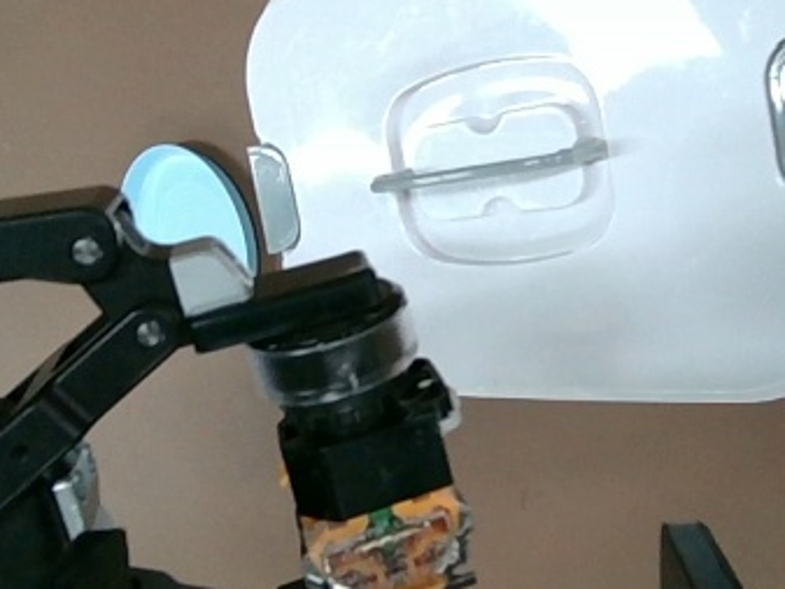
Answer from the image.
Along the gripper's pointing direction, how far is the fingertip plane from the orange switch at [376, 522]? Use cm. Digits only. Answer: 5.5
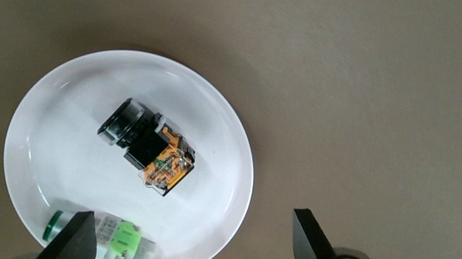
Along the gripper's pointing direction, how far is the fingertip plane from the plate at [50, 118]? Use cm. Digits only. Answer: 9.5
